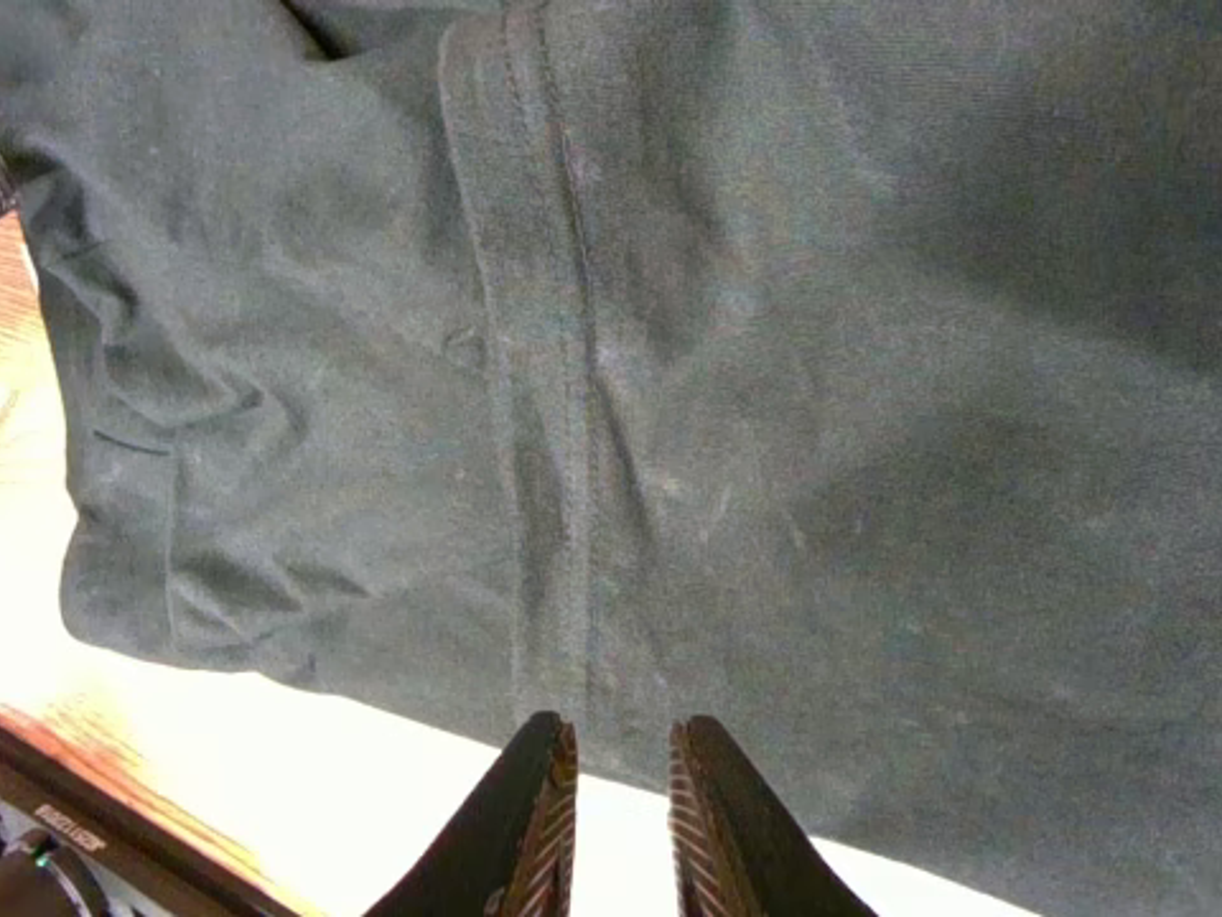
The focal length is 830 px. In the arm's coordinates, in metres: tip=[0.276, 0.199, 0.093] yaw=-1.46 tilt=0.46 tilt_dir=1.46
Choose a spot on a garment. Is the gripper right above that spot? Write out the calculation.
Garment: at (782, 365)
Where the gripper would land: (822, 481)
Error right in the picture ~ -0.010 m
Error up in the picture ~ 0.025 m
Picture right, in the arm's axes = (cos(yaw), sin(yaw)) = (cos(-1.46), sin(-1.46)) = (0.111, -0.994)
Picture up, in the arm's axes = (-sin(yaw), cos(yaw)) = (0.994, 0.111)
Move = error right * picture right + error up * picture up = -0.010 * (0.111, -0.994) + 0.025 * (0.994, 0.111) = (0.024, 0.013) m
Target = tip + move = (0.276, 0.199) + (0.024, 0.013) = (0.300, 0.212) m
Length of the move = sqrt(0.024**2 + 0.013**2) = 0.027 m
Lined up (within 0.02 m)? 0.027 >= 0.02, so no
